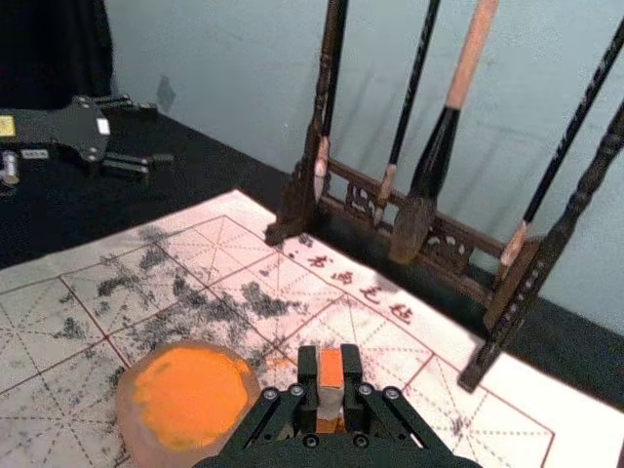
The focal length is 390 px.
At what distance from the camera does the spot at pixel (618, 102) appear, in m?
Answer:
Close to 0.331 m.
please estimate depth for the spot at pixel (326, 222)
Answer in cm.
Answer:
I'd estimate 49.6 cm.
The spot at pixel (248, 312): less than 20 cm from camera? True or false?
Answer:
False
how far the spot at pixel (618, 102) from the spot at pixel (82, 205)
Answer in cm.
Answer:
Around 57.5 cm.
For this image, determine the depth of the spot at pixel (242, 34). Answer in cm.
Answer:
58.1 cm from the camera.
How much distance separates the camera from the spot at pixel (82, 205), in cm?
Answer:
The camera is 47.4 cm from the spot at pixel (82, 205).
